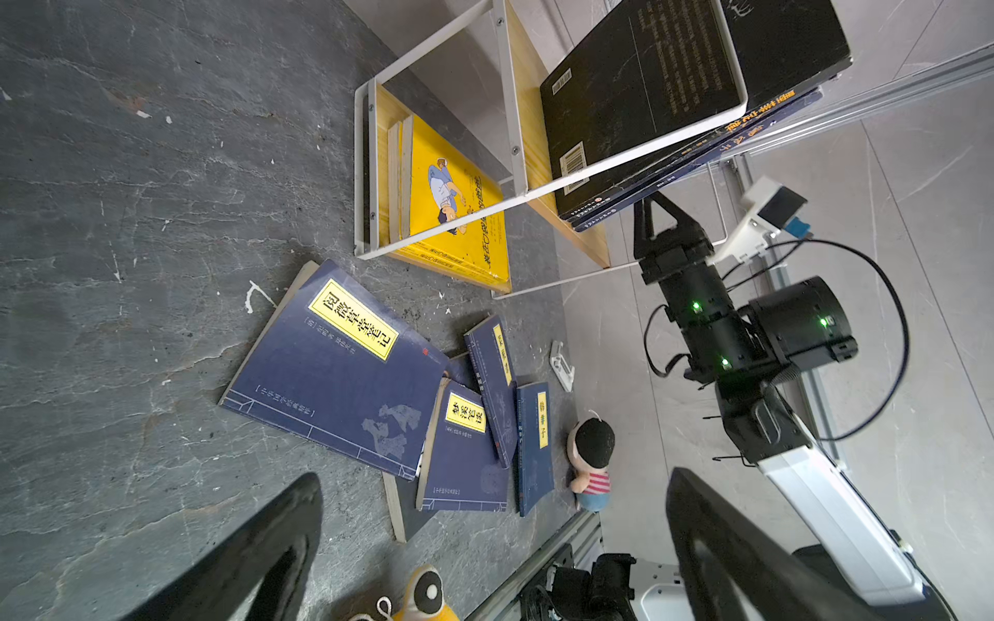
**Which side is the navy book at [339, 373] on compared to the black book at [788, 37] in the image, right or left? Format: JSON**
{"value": "left"}

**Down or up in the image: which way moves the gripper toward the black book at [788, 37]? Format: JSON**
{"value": "up"}

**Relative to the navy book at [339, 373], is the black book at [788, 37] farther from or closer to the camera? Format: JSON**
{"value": "closer"}

